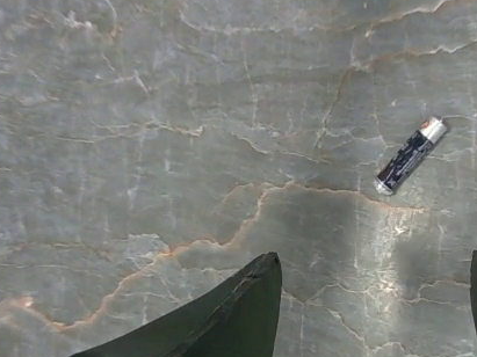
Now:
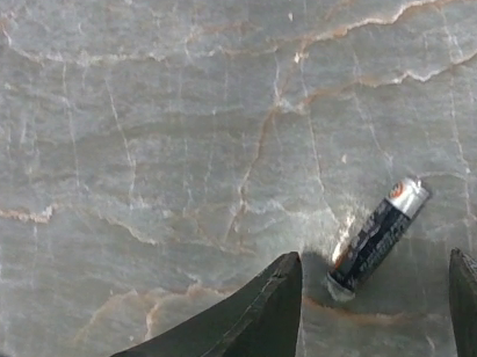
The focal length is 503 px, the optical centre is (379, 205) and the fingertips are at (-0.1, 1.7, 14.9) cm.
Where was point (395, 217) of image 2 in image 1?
[423, 141]
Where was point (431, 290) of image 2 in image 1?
[443, 193]
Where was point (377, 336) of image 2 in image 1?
[405, 222]
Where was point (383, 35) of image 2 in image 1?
[426, 20]
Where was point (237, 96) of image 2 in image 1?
[326, 58]
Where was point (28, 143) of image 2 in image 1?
[190, 84]
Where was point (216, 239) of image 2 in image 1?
[306, 152]
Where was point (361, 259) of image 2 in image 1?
[398, 167]
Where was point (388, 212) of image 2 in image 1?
[418, 138]
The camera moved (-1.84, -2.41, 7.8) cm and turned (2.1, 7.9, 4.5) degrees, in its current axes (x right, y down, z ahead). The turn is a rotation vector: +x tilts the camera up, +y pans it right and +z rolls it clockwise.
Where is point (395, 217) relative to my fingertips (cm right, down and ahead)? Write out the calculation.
In image 1: (423, 141)
Lens distortion: small
With the camera's turn undone = (423, 141) rotated by (-2.1, -7.9, -4.5) degrees = (349, 159)
Disparity in y = 159 - 217 = -58 px
Pixels from centre = 159 - 205 = -46 px
Depth = (focal length * move down - pixels from centre * move ahead) / disparity = (503 * (-2.41) - (-46) * 7.8) / (-58) = (-1212.23 - (-358.8)) / (-58) = -853.43 / (-58) = 14.7 cm
Right of the camera = (x - centre x) * depth / focal length = (395 - 379) * 14.7 / 503 = 0.5 cm
Down from the camera = (y - centre y) * depth / focal length = (217 - 205) * 14.7 / 503 = 0.4 cm
Offset = (right, down, depth) - fingertips = (0.5, 0.4, 14.7) - (-0.1, 1.7, 14.9) = (0.6, -1.3, -0.2) cm
Between the fingers? maybe
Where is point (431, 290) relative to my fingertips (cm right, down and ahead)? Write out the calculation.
In image 1: (443, 193)
Lens distortion: small
With the camera's turn undone = (443, 193) rotated by (-2.1, -7.9, -4.5) degrees = (373, 209)
Disparity in y = 209 - 290 = -81 px
Pixels from centre = 209 - 205 = 4 px
Depth = (focal length * move down - pixels from centre * move ahead) / disparity = (503 * (-2.41) - 4 * 7.8) / (-81) = (-1212.23 - 31.2) / (-81) = -1243.43 / (-81) = 15.4 cm
Right of the camera = (x - centre x) * depth / focal length = (431 - 379) * 15.4 / 503 = 1.6 cm
Down from the camera = (y - centre y) * depth / focal length = (290 - 205) * 15.4 / 503 = 2.6 cm
Offset = (right, down, depth) - fingertips = (1.6, 2.6, 15.4) - (-0.1, 1.7, 14.9) = (1.7, 0.9, 0.5) cm
Between the fingers? yes
